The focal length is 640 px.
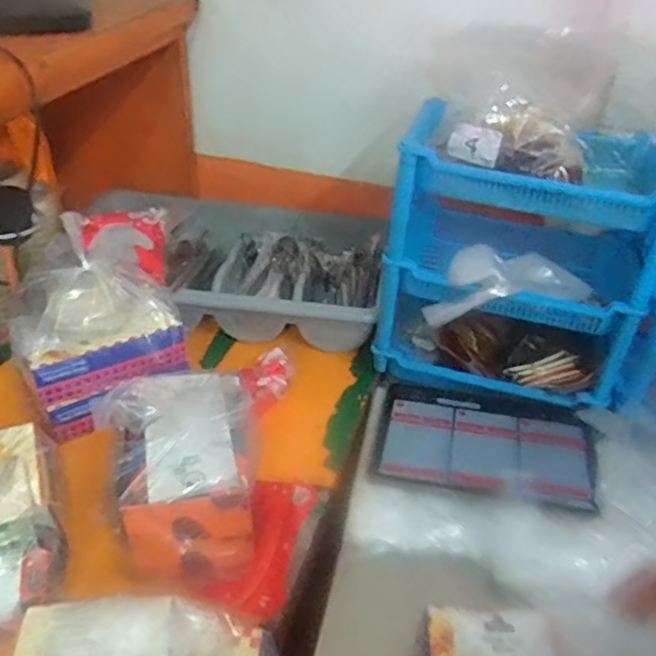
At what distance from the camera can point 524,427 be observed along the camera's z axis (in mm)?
753

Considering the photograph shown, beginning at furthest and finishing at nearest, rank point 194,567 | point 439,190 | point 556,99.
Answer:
point 556,99 → point 439,190 → point 194,567

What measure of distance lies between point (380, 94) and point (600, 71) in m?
0.333

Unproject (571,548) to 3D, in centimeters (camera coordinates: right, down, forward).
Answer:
(23.7, 21.5, 61.7)

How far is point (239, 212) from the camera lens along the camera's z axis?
1029mm

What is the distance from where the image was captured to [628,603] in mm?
454

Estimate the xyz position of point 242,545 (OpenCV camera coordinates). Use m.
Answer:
(-0.080, 0.206, 0.603)

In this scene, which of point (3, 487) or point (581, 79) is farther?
point (581, 79)

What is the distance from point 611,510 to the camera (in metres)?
0.651

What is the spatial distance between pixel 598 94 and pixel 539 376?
338 mm

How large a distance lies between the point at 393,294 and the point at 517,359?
21.3 centimetres

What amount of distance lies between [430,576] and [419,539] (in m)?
0.037

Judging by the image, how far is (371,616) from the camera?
602 mm

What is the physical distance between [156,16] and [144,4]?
0.069 ft

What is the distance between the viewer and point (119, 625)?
17.94 inches

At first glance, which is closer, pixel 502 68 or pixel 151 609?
pixel 151 609

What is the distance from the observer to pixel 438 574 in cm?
62.5

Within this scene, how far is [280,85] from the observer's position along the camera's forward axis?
101.2 centimetres

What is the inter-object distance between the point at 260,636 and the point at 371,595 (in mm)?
138

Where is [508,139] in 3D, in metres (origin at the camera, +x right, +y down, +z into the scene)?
(0.196, -0.205, 0.696)

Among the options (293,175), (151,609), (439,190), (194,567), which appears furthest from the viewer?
(293,175)

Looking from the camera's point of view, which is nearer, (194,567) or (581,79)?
(194,567)

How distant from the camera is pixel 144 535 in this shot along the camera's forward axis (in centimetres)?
56.9
